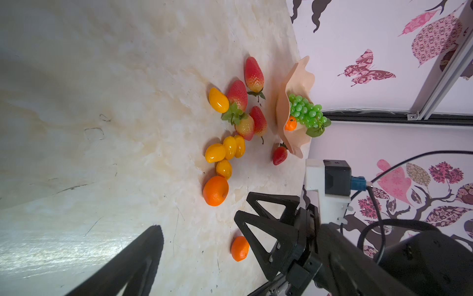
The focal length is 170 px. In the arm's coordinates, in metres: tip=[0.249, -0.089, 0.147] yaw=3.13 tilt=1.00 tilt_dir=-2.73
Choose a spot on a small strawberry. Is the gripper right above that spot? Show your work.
Small strawberry: pixel (255, 113)
Going straight down, the gripper lands at: (132, 185)
Error right in the image ≈ 0.221 m
Error up in the image ≈ 0.078 m
Image right, in the arm's axes = (cos(yaw), sin(yaw)) = (cos(3.13), sin(3.13)) = (-1.000, 0.012)
Image up, in the arm's axes = (-sin(yaw), cos(yaw)) = (-0.012, -1.000)
Move = error right × image right + error up × image up = 0.221 × (-1.000, 0.012) + 0.078 × (-0.012, -1.000) = (-0.222, -0.075) m
Goal = tip + move = (0.249, -0.089) + (-0.222, -0.075) = (0.027, -0.164) m
Length of the move = √((-0.222)² + (-0.075)²) = 0.234 m
Lined up (within 0.02 m)? 0.234 ≥ 0.02, so no
